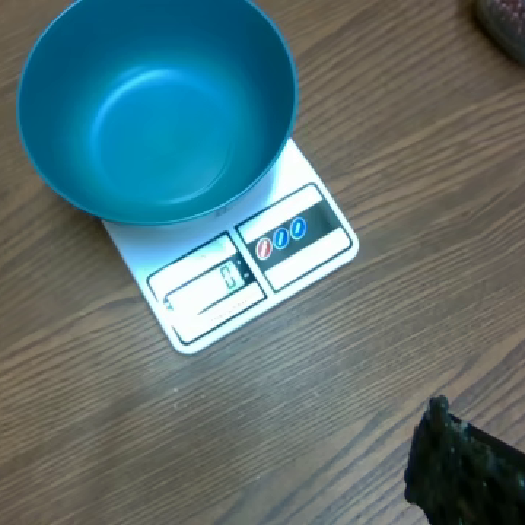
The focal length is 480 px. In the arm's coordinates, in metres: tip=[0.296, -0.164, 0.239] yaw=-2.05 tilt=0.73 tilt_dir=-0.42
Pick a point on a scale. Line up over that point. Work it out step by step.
Scale: pixel (218, 264)
Spot straight below the gripper: (208, 408)
Gap right in the picture ≈ 0.007 m
Gap up in the picture ≈ 0.099 m
Picture right, in the arm's axes = (cos(yaw), sin(yaw)) = (cos(-2.05), sin(-2.05)) = (-0.461, -0.887)
Picture up, in the arm's axes = (-sin(yaw), cos(yaw)) = (0.887, -0.461)
Move = gap right × picture right + gap up × picture up = 0.007 × (-0.461, -0.887) + 0.099 × (0.887, -0.461) = (0.085, -0.052) m
Goal = tip + move = (0.296, -0.164) + (0.085, -0.052) = (0.381, -0.216) m
Length of the move = √(0.085² + (-0.052)²) = 0.100 m
Lined up before the move (within 0.02 m)? 0.100 ≥ 0.02, so no
